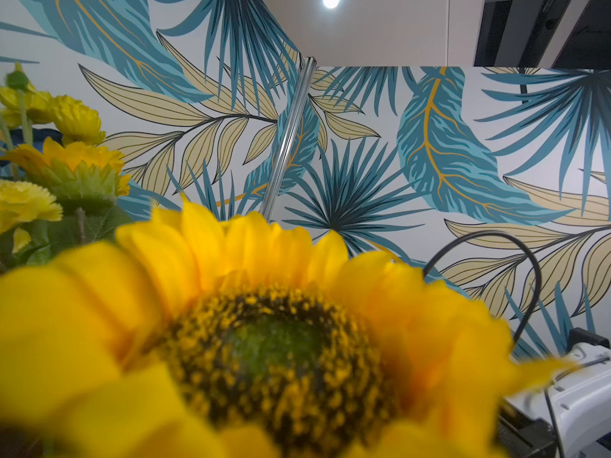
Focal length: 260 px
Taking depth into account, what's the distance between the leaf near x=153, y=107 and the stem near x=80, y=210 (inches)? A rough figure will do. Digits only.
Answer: 16
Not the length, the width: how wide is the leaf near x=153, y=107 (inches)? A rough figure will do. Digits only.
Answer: 2
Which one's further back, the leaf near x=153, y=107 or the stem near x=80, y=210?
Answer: leaf
